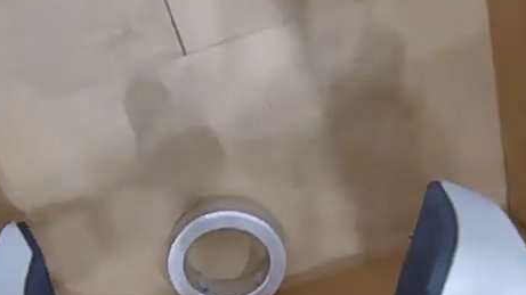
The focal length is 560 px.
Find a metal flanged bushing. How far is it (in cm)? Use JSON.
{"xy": [259, 272], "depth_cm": 24.6}
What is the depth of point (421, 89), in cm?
22.0
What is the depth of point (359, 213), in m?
0.24
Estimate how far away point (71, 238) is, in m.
0.23
